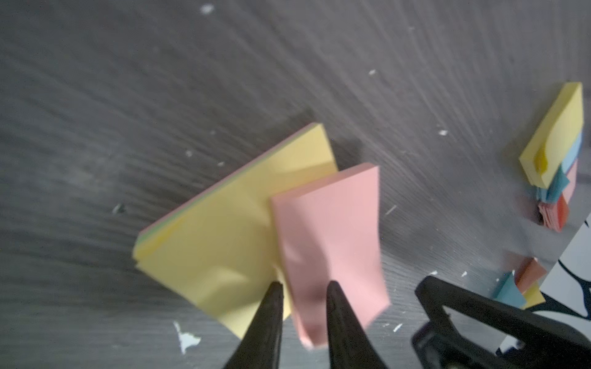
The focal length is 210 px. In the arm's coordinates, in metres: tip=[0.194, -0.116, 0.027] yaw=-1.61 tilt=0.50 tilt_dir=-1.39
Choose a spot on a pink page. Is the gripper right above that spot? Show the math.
Pink page: pixel (325, 214)
Going straight down, the gripper lands at: (301, 294)
Gap right in the picture ≈ 0.010 m
Gap up in the picture ≈ 0.038 m
Picture right, in the arm's axes = (cos(yaw), sin(yaw)) = (cos(-1.61), sin(-1.61)) = (-0.039, -0.999)
Picture up, in the arm's axes = (-sin(yaw), cos(yaw)) = (0.999, -0.039)
Move = gap right × picture right + gap up × picture up = 0.010 × (-0.039, -0.999) + 0.038 × (0.999, -0.039) = (0.038, -0.011) m
Goal = tip + move = (0.194, -0.116) + (0.038, -0.011) = (0.232, -0.127) m
Length of the move = √(0.038² + (-0.011)²) = 0.040 m
Lined up (within 0.02 m)? 0.040 ≥ 0.02, so no
